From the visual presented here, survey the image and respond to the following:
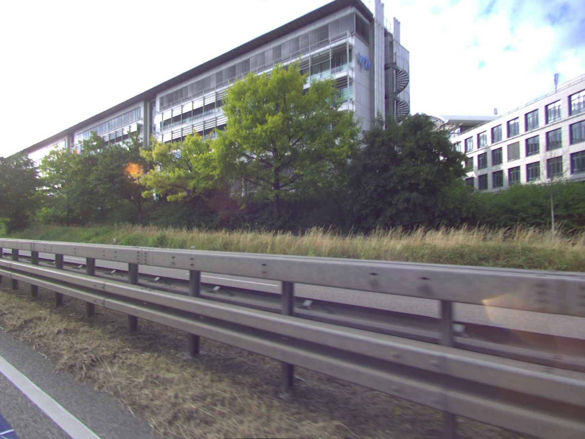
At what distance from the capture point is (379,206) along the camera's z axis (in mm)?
23132

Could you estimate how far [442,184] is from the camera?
74.2 feet

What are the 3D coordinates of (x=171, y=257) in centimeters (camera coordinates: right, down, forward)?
(-684, 210, 2016)

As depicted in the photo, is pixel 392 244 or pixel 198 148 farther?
pixel 198 148

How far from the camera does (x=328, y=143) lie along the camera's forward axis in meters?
25.9

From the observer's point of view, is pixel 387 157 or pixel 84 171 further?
pixel 84 171

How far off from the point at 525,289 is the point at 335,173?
16.4 metres

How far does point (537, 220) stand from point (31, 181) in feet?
191

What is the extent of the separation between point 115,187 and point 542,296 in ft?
123

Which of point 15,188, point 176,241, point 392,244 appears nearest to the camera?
point 392,244

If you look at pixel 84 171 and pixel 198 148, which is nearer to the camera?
pixel 198 148

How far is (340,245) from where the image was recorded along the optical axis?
1776cm

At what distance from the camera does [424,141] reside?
22.3 metres

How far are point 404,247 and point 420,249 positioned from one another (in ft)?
3.10

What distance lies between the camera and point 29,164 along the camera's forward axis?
164 feet

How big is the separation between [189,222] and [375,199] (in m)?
18.8

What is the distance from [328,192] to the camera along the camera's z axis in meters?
32.3

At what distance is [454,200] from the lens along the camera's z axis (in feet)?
74.4

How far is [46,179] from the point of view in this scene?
52057 millimetres

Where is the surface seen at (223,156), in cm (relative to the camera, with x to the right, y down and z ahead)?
(-487, -436, 2558)

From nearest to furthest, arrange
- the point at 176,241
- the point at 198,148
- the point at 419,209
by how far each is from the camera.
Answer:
the point at 419,209 → the point at 176,241 → the point at 198,148

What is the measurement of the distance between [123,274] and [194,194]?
2172cm

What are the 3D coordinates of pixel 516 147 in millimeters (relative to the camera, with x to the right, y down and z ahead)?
(32917, -10265, 56342)
